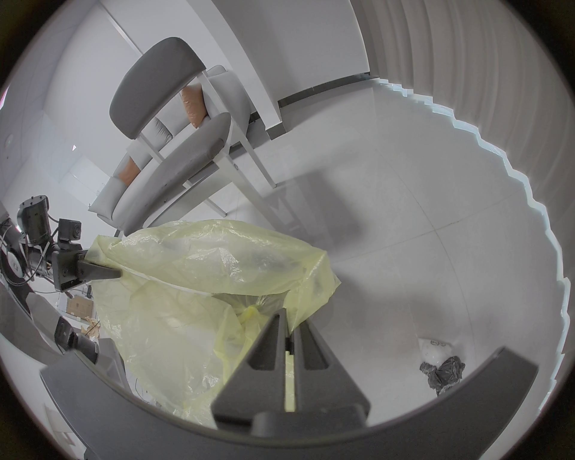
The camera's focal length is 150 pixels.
**How far away from the viewer does the surface at (413, 171) sit, in centimeters?**
Around 52.3 centimetres.

**I'd like to know how much farther the surface at (289, 104) is than the surface at (293, 142) from where the camera is. In centimeters, please.**
by 46.1 centimetres

**What distance separates the surface at (404, 107) from the camera, in centimeters?**
Around 74.2 centimetres.

**Is the surface at (225, 146) in front of the surface at (401, 181), as seen from the camera? Return a boolean.**
true

**Tell me how far it is between the surface at (401, 181) and the surface at (358, 136). In centimeters, please.**
My estimate is 40.6 centimetres.

**how far away is the surface at (358, 136) from the camera in this shot
In centimeters, please.**
It's roughly 75.3 centimetres from the lens.

